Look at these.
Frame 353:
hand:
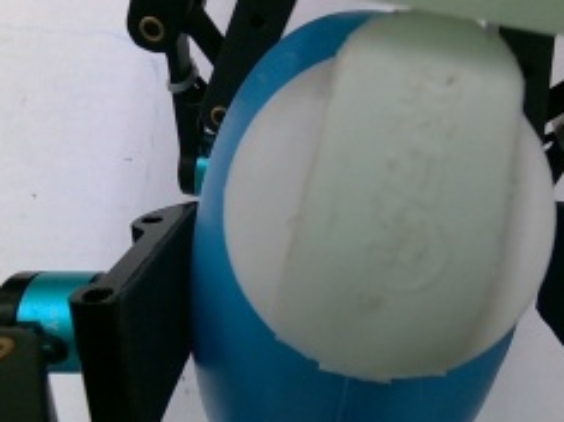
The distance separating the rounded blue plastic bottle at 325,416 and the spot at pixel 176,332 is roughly 3 centimeters.
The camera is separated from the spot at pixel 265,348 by 9 centimeters.
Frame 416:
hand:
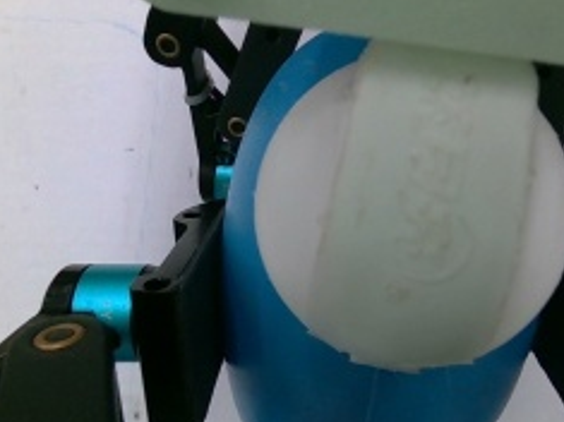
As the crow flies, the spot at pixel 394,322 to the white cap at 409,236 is 1 centimeter.
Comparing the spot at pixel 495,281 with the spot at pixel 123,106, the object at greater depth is the spot at pixel 123,106.
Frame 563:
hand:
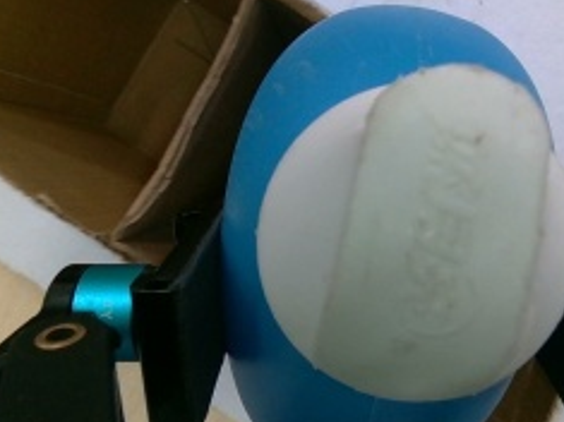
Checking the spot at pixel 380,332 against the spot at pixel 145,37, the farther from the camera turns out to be the spot at pixel 145,37.
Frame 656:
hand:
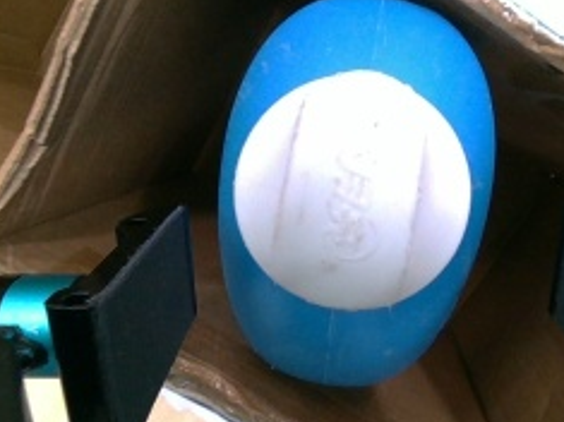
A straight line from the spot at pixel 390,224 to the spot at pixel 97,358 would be 5 centimeters long.
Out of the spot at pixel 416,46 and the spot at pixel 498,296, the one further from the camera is the spot at pixel 498,296.
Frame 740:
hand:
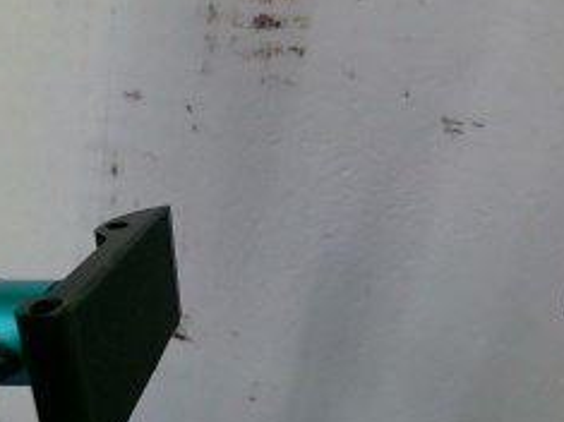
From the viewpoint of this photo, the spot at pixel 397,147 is 20 centimeters away.
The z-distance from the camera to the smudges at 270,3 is 20 centimeters.
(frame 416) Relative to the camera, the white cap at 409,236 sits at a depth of 6 centimeters.
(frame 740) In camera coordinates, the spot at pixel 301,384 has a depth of 23 centimeters.
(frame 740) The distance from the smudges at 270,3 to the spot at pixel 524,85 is 10 centimeters.
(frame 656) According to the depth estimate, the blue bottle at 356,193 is 9 centimeters from the camera.
